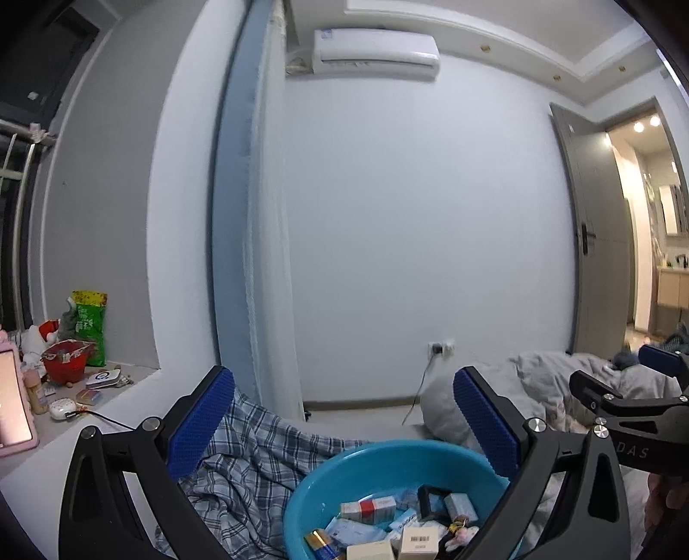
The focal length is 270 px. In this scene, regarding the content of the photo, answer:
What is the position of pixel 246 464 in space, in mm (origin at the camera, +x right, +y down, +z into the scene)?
(-191, 339, 410)

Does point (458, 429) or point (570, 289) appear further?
point (570, 289)

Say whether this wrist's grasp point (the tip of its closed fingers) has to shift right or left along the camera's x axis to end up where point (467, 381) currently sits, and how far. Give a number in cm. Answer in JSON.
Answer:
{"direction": "right", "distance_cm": 5.3}

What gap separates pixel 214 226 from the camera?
79.7 centimetres

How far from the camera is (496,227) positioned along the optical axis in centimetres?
139.5

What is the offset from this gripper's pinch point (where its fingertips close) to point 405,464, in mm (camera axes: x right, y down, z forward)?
(115, 290, 278)

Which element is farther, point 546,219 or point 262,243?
point 546,219

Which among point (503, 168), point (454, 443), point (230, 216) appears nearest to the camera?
point (454, 443)

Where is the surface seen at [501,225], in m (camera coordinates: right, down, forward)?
(0.974, -0.407, 1.394)

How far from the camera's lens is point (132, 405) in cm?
39.5

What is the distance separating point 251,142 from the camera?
771mm

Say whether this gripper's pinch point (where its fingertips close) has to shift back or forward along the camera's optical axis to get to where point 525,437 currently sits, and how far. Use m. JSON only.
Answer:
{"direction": "back", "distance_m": 0.070}

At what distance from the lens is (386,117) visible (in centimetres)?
133.0

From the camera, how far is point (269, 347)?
87.2cm

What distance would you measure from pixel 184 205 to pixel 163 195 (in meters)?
0.116

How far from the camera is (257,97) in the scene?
756mm

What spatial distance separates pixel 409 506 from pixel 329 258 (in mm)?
1225

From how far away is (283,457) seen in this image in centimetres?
45.4

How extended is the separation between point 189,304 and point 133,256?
0.810ft

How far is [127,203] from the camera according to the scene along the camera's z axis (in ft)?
1.594

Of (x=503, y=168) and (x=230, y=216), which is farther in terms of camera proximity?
(x=503, y=168)

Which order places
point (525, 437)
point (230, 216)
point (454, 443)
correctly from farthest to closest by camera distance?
point (230, 216) > point (454, 443) > point (525, 437)

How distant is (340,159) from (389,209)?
0.398 meters

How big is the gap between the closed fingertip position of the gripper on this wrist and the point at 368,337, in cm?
135.5

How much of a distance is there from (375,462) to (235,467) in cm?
26.2

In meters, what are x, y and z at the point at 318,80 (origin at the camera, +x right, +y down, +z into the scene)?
(-0.163, -1.348, 1.296)
